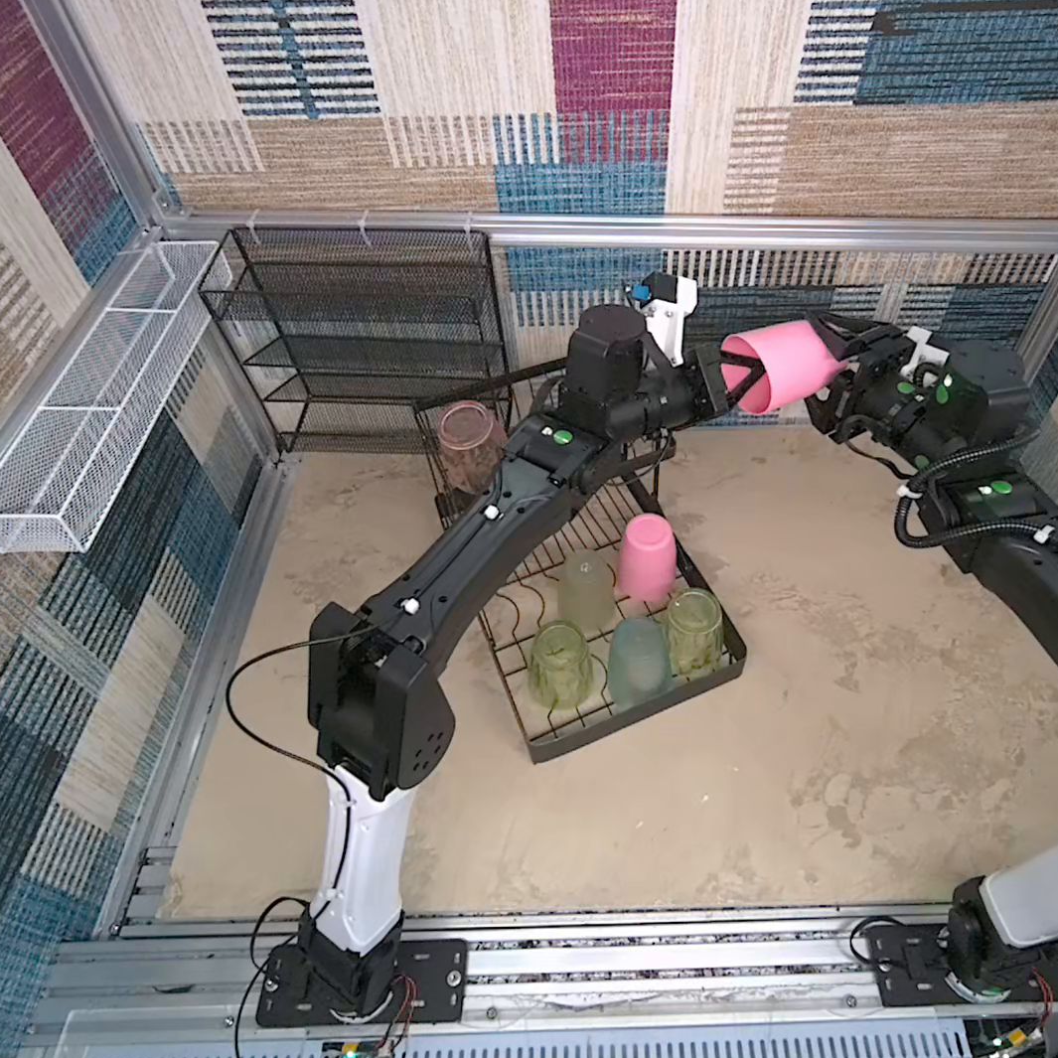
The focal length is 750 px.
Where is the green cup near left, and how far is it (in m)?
(561, 666), 0.886 m
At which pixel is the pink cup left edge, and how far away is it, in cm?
(649, 539), 94.5 cm
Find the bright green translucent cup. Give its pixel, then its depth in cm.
(693, 625), 89.3 cm
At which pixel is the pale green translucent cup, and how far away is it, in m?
(587, 577), 0.927 m
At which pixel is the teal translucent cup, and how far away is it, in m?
(640, 655), 0.855 m
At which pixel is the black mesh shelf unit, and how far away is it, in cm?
(329, 330), 111.4 cm
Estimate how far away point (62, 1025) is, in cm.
72.9
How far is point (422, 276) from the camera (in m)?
1.040
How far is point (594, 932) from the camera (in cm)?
78.9
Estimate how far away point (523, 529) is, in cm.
57.8
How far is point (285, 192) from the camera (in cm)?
94.3
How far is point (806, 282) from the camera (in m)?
1.077
